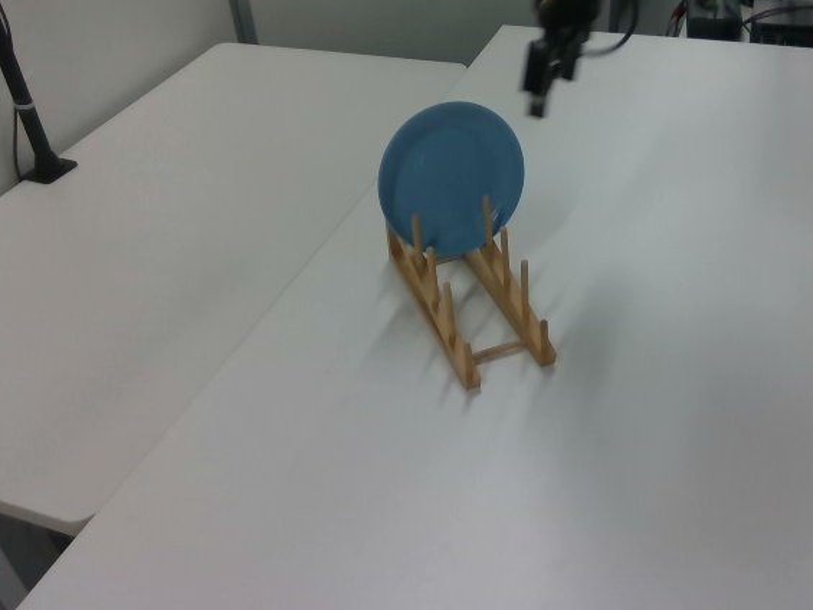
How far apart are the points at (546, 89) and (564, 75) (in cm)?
10.8
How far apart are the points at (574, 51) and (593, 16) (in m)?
0.106
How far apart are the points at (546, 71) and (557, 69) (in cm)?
3.2
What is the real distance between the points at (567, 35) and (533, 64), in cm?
5.8
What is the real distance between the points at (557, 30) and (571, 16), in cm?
2.3
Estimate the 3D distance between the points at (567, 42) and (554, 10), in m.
0.049
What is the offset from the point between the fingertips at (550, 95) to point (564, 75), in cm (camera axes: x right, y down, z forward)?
2.1, -3.0, 2.5
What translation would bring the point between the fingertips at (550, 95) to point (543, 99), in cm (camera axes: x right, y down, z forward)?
-1.4, 1.5, -5.3
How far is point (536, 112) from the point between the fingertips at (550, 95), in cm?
5.8
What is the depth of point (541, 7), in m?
0.947
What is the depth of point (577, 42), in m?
1.017
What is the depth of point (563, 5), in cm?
92.8
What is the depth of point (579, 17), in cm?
93.8
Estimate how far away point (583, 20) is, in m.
0.943
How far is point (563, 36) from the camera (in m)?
0.963
